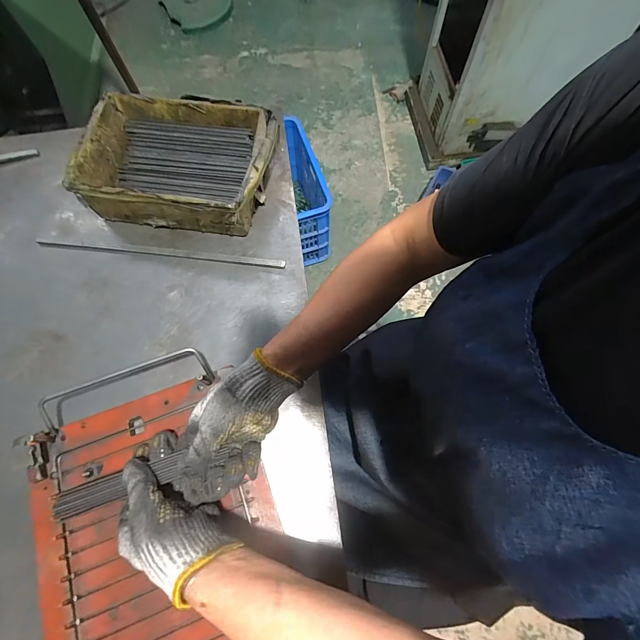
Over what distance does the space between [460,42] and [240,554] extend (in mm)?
1624

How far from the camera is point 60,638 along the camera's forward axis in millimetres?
328

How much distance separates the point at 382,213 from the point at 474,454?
122.0cm

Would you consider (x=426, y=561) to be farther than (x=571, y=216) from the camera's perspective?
Yes

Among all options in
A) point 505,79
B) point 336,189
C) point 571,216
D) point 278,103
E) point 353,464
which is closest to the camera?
point 571,216

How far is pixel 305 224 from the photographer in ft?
3.453

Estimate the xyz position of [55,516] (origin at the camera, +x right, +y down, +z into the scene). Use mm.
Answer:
(-272, 202, 351)

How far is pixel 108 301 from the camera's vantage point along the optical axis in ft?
1.521

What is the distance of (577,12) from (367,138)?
2.408 feet

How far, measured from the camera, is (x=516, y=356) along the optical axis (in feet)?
0.726

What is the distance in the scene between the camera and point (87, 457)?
38.3cm

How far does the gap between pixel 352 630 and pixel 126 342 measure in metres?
0.390

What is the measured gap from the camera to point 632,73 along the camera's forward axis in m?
0.180

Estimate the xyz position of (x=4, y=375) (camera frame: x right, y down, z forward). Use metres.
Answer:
(-0.397, 0.070, 0.429)

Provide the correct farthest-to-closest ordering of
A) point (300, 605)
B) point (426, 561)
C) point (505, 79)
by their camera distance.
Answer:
point (505, 79)
point (426, 561)
point (300, 605)

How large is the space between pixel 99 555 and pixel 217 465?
16.3cm

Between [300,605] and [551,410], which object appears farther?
[300,605]

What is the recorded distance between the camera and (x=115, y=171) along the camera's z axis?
0.516m

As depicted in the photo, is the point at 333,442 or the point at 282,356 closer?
the point at 282,356

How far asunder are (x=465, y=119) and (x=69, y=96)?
1741 millimetres

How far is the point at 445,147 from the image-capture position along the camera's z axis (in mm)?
1332

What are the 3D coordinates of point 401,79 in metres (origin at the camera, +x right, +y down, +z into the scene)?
(0.370, -1.091, 1.548)

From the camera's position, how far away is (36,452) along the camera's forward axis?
0.372 m
